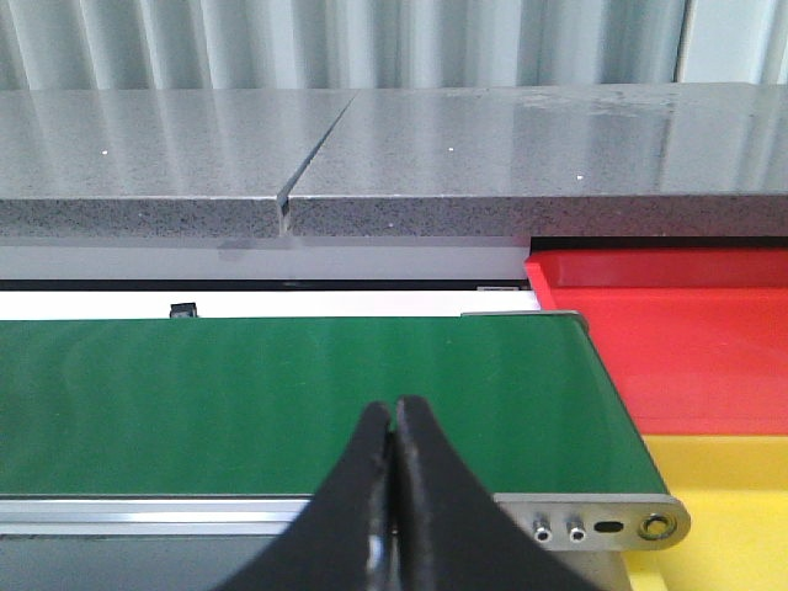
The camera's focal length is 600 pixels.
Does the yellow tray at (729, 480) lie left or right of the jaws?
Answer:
My answer: right.
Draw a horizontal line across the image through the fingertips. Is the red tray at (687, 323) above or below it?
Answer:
In the image, the red tray at (687, 323) is above the fingertips.
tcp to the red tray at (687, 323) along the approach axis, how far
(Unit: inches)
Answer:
14.1 in.
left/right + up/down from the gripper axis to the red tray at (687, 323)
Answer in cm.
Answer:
It's 23.6 cm to the right and 13.5 cm down in the gripper's frame.
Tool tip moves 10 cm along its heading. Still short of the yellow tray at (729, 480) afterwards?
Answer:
yes
